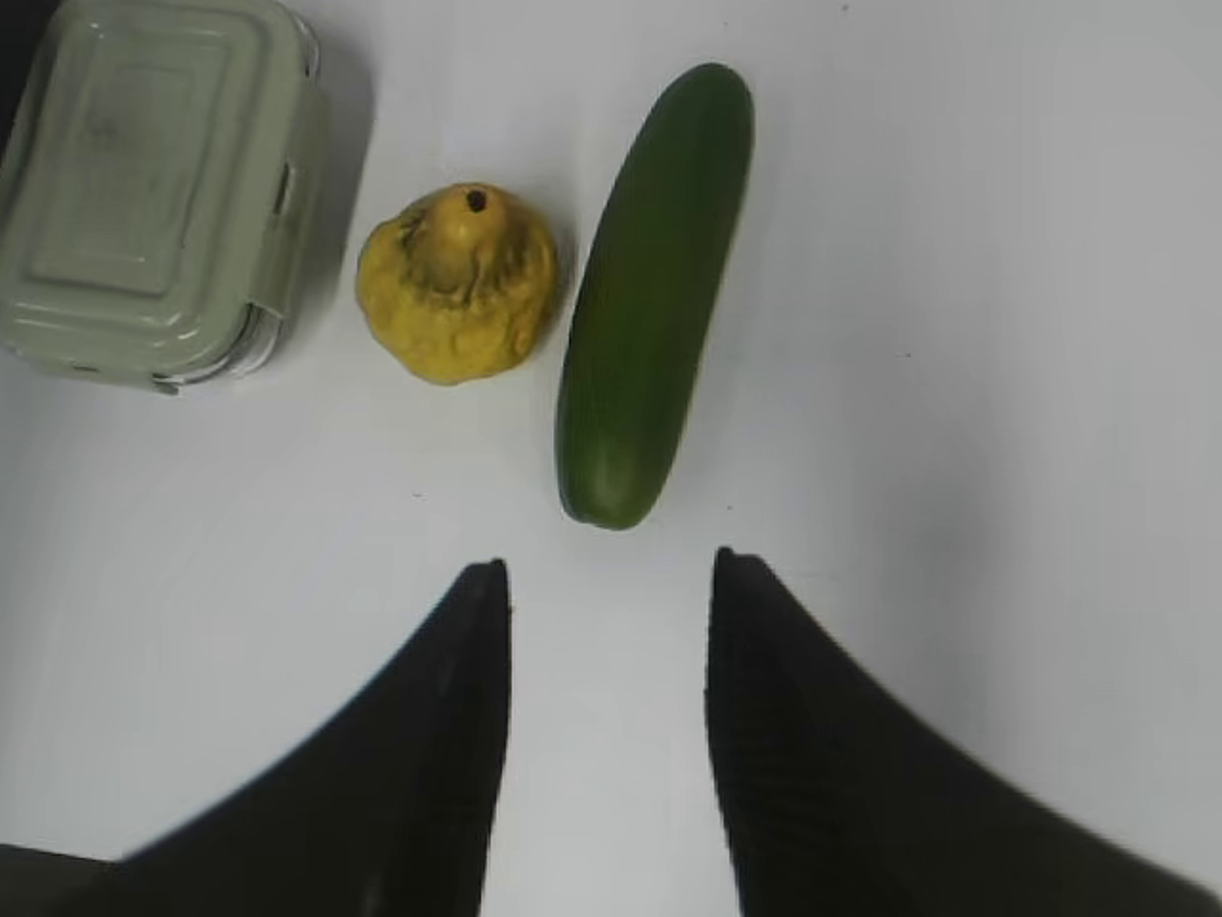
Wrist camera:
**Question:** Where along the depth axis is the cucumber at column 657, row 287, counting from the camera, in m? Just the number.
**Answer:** 0.316

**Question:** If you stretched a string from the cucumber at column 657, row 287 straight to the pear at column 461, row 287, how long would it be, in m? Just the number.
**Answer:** 0.067

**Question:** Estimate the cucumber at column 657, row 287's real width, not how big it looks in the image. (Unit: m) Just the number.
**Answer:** 0.047

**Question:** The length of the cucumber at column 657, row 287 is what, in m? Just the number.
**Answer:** 0.172

